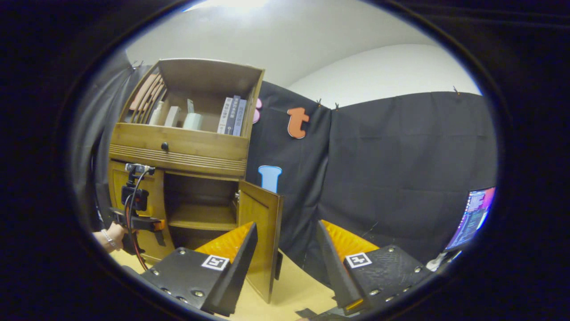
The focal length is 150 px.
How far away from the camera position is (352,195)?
864 mm

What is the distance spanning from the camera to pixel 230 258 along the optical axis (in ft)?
0.238

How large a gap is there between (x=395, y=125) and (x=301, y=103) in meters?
0.797

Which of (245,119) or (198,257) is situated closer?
(198,257)

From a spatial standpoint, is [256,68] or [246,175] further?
[246,175]

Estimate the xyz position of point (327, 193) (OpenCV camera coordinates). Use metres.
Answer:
(0.316, 0.252, 1.021)

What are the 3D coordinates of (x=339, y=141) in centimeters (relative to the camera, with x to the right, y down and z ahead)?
(43.6, -20.4, 108.0)

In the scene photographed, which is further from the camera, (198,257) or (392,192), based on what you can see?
(392,192)

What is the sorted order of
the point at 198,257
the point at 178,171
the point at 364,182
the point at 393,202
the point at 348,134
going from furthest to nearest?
1. the point at 348,134
2. the point at 364,182
3. the point at 393,202
4. the point at 178,171
5. the point at 198,257

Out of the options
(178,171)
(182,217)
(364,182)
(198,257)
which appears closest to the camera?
(198,257)

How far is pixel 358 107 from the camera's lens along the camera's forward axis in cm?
100.5

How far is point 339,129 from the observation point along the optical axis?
1112 millimetres

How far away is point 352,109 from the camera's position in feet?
3.471

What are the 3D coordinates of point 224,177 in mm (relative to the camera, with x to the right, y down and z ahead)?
(-205, 52, 440)

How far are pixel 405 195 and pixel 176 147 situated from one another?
1.092 metres

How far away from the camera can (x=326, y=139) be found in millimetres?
1164

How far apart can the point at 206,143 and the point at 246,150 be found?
139 mm

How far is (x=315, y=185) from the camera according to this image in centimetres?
106.8

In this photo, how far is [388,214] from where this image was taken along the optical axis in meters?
0.636

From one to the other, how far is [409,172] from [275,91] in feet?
3.817

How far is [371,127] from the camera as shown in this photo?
2.887ft

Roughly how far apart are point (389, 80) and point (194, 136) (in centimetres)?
152.0

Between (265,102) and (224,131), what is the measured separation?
51.8 cm
